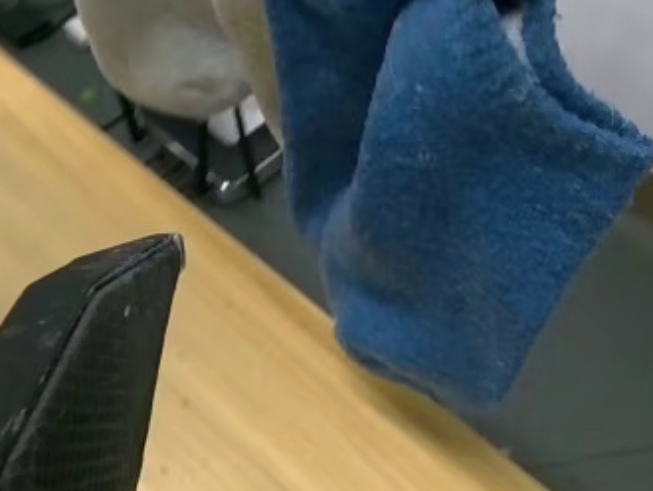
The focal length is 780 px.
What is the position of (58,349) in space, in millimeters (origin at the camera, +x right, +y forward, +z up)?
(-24, 73, -9)

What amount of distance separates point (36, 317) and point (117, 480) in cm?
2.0

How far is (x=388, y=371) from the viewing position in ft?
0.977

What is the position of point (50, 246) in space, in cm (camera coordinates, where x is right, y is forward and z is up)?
(-12.0, 35.0, 0.0)

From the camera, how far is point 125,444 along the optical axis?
8.6cm

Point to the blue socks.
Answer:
(462, 175)

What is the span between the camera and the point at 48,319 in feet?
0.253

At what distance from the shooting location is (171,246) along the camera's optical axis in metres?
0.104

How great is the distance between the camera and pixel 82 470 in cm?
7.5

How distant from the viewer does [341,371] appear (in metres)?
0.309

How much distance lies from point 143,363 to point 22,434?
0.027 m

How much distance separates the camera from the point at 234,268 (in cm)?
33.7

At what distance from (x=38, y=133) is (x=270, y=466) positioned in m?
0.204

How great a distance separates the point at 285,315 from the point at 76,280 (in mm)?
241

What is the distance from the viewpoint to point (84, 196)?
1.191ft
